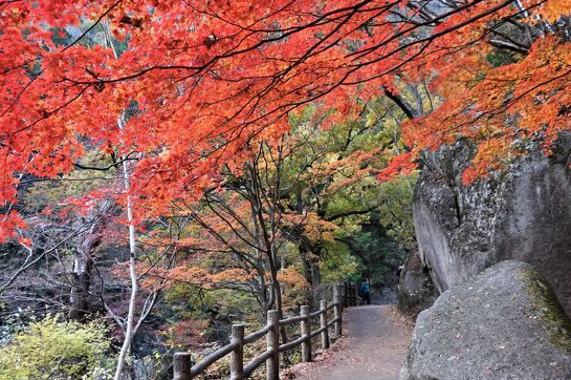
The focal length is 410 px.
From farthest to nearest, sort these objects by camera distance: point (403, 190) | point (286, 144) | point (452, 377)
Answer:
point (403, 190) > point (286, 144) > point (452, 377)

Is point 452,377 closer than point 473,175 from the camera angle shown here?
Yes

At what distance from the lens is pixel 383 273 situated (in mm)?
26941

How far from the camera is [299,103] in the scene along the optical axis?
359cm

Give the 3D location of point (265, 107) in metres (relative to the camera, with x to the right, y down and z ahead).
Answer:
(-0.22, -0.90, 4.44)

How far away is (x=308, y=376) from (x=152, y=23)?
581 cm

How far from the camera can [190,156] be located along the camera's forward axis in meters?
4.88

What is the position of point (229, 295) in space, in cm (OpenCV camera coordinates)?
(-174, 328, 1276)

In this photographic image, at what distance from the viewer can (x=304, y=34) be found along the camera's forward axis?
13.8 feet

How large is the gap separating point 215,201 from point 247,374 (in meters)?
3.82

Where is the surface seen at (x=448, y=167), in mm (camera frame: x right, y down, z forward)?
(4002, -555, 10132)

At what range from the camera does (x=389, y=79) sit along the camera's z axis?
627 cm

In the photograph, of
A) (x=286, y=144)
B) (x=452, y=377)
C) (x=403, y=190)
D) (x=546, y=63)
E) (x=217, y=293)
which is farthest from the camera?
(x=403, y=190)

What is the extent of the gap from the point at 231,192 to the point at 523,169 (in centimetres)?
711

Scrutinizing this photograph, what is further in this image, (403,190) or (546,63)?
(403,190)

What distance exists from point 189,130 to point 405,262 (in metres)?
11.8

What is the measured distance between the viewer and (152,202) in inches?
226

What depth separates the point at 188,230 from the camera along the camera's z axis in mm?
10827

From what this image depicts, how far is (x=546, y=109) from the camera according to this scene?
5507 millimetres

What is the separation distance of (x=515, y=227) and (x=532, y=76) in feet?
13.0

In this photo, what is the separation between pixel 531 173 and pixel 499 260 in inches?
69.7

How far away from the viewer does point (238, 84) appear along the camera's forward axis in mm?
3776
